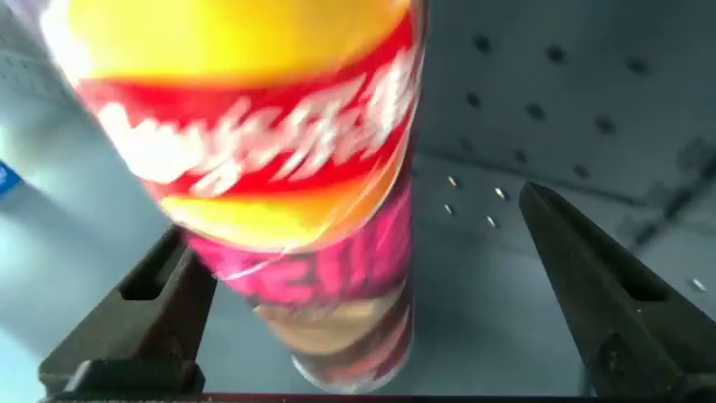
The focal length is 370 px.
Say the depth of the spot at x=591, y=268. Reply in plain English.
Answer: I'd estimate 8.5 centimetres.
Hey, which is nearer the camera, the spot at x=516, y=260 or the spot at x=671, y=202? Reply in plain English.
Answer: It looks like the spot at x=671, y=202 is nearer.
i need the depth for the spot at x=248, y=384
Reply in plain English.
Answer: The spot at x=248, y=384 sits about 19.1 centimetres away.
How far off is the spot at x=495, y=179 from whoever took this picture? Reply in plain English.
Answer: Around 18.4 centimetres.
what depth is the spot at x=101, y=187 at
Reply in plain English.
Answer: It's roughly 31.2 centimetres from the lens.
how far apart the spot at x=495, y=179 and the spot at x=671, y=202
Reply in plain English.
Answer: Close to 7.0 centimetres.
